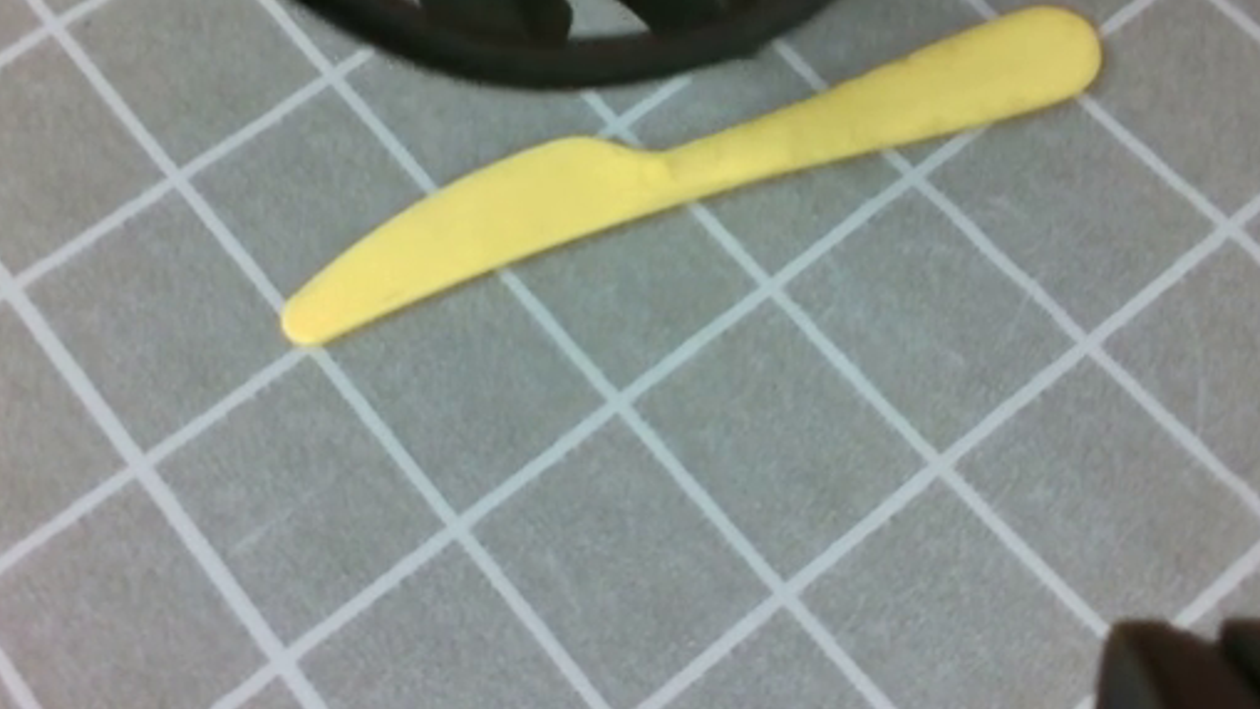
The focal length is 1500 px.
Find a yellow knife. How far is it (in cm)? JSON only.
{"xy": [559, 192], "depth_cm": 31.1}
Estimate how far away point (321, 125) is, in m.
0.323
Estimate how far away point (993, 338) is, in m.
0.300
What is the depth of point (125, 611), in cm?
28.4
